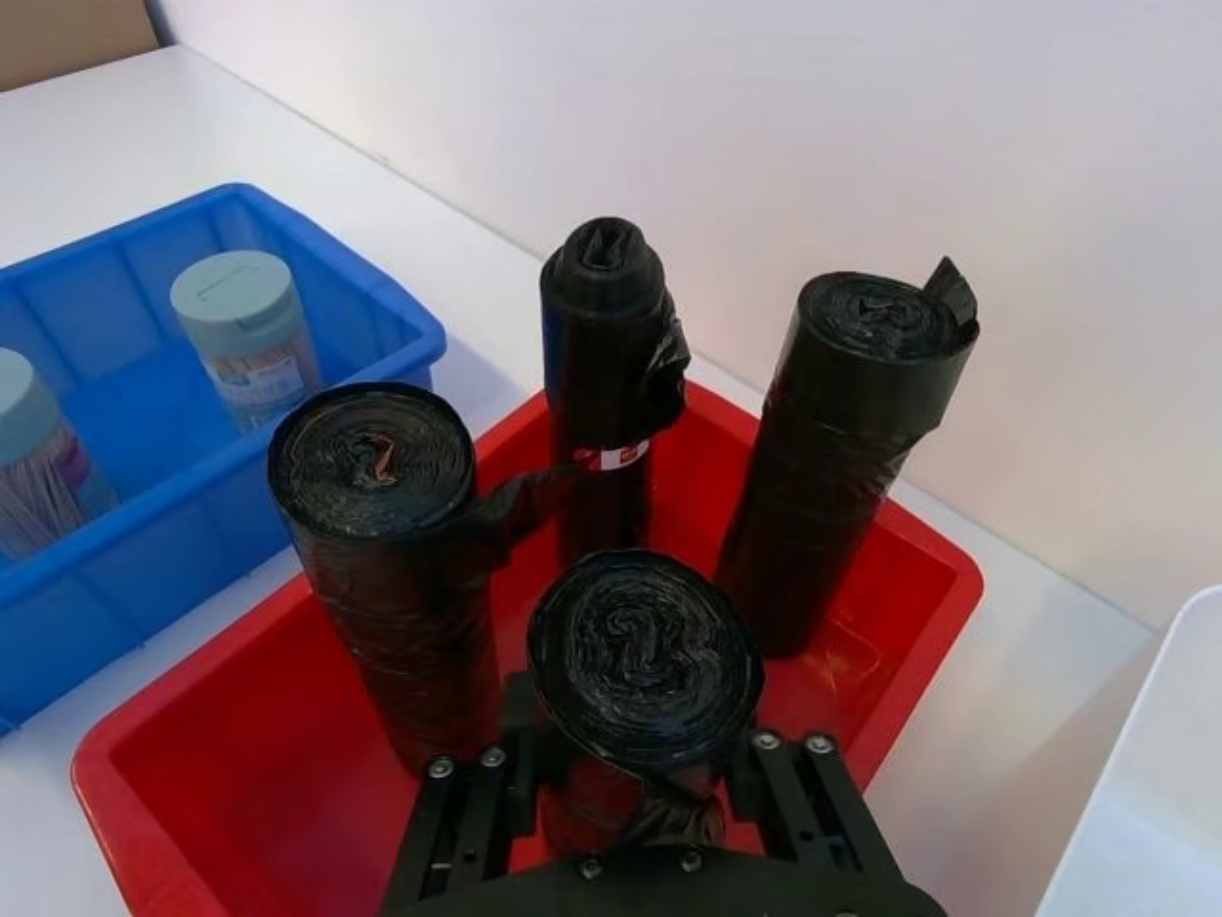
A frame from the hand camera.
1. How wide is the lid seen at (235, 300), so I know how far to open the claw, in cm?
4.6 cm
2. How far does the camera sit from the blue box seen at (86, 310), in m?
0.365 m
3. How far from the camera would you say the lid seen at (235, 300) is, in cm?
31.5 cm
